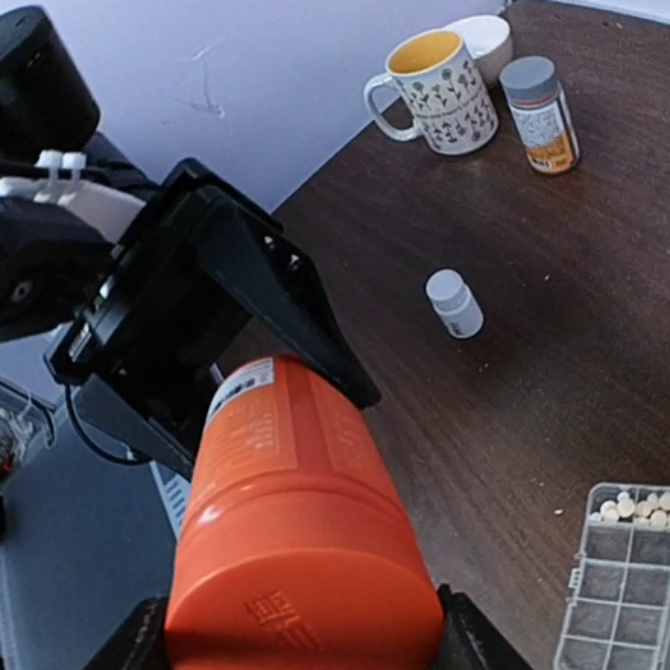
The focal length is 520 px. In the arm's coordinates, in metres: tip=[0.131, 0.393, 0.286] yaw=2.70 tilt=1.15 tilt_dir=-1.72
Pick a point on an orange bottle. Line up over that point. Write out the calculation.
Orange bottle: pixel (304, 609)
Going straight down, the gripper lands at: (304, 622)
Offset right in the picture: about 0.011 m
Offset up in the picture: about 0.000 m
Picture right, in the arm's axes = (cos(yaw), sin(yaw)) = (cos(2.70), sin(2.70)) = (-0.904, 0.427)
Picture up, in the arm's axes = (-sin(yaw), cos(yaw)) = (-0.427, -0.904)
Move = offset right * picture right + offset up * picture up = 0.011 * (-0.904, 0.427) + 0.000 * (-0.427, -0.904) = (-0.010, 0.005) m
Goal = tip + move = (0.131, 0.393) + (-0.010, 0.005) = (0.121, 0.398) m
Distance to move = sqrt((-0.010)^2 + 0.005^2) = 0.011 m
Lined up before the move (within 0.02 m)? 0.011 < 0.02, so yes
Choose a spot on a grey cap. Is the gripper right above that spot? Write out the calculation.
Grey cap: pixel (529, 78)
Going straight down, the gripper lands at: (304, 622)
Offset right in the picture: about 0.142 m
Offset up in the picture: about 0.393 m
Picture right, in the arm's axes = (cos(yaw), sin(yaw)) = (cos(2.70), sin(2.70)) = (-0.904, 0.427)
Picture up, in the arm's axes = (-sin(yaw), cos(yaw)) = (-0.427, -0.904)
Move = offset right * picture right + offset up * picture up = 0.142 * (-0.904, 0.427) + 0.393 * (-0.427, -0.904) = (-0.296, -0.295) m
Goal = tip + move = (0.131, 0.393) + (-0.296, -0.295) = (-0.165, 0.098) m
Distance to move = sqrt((-0.296)^2 + (-0.295)^2) = 0.418 m
Lined up (within 0.02 m)? 0.418 >= 0.02, so no
